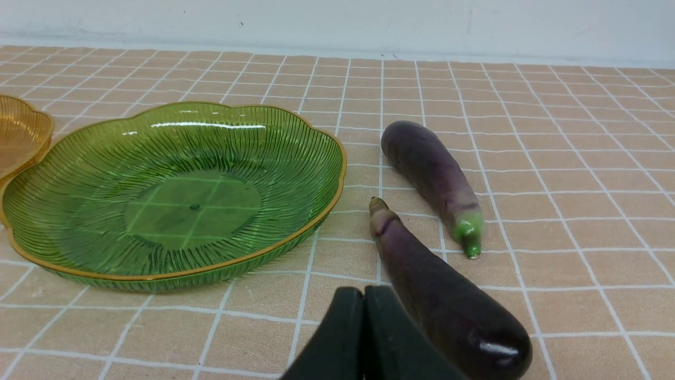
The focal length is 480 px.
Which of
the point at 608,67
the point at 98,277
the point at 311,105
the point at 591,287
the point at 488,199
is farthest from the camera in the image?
the point at 608,67

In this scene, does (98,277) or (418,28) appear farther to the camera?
(418,28)

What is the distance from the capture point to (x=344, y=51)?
70.3cm

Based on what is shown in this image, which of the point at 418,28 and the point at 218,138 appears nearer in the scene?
the point at 218,138

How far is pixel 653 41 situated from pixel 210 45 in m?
0.633

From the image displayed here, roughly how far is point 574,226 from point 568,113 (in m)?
0.210

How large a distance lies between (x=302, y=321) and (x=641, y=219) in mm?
284

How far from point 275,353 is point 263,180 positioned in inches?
7.21

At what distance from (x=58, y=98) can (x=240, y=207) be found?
1.080ft

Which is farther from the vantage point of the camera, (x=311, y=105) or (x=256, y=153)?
(x=311, y=105)

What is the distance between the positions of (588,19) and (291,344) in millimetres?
622

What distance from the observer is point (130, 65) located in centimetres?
64.8

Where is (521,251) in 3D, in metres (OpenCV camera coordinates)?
(0.128, 0.039, 0.353)

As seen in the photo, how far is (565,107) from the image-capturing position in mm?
551

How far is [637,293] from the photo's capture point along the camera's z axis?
1.050 feet

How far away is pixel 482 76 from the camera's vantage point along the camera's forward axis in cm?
62.5

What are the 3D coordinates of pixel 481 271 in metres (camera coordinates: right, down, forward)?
(0.094, 0.051, 0.336)

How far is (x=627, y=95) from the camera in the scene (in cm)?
58.1

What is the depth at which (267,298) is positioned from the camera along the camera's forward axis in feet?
1.018

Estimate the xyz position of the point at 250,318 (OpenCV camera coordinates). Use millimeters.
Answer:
(-60, 74, 297)

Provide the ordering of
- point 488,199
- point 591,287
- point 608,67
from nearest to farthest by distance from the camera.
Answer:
point 591,287 → point 488,199 → point 608,67

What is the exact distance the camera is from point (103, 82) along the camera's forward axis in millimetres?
601

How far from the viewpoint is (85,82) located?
1.974 feet
